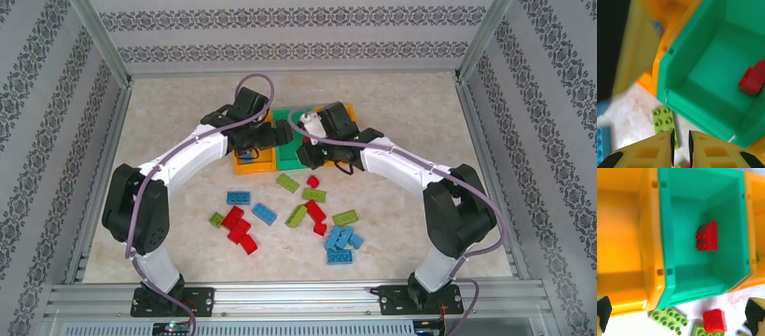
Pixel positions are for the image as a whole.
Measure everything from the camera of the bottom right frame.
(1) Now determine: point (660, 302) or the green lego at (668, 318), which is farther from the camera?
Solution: Of point (660, 302) and the green lego at (668, 318), the one farther from the camera is the green lego at (668, 318).
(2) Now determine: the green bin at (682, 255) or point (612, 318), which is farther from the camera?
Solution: Of the green bin at (682, 255) and point (612, 318), the one farther from the camera is the green bin at (682, 255).
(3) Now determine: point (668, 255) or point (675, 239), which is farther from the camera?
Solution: Of point (668, 255) and point (675, 239), the one farther from the camera is point (675, 239).
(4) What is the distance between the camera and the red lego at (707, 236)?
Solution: From the viewpoint of this photo, the red lego at (707, 236) is 21.8 centimeters away.
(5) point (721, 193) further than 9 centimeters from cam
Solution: Yes
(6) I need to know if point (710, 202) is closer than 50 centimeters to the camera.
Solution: Yes
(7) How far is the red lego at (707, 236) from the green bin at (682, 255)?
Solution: The real-world distance between the red lego at (707, 236) and the green bin at (682, 255) is approximately 5.1 centimeters.
